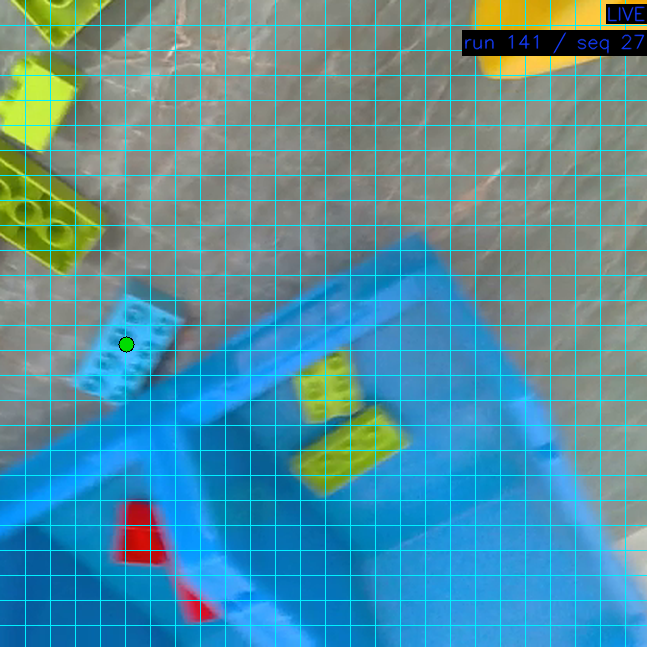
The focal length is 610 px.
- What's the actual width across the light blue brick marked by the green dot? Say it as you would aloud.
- Three centimetres
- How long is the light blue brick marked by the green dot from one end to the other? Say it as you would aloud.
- Seven centimetres
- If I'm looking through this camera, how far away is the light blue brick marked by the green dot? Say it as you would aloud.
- Thirty-one centimetres
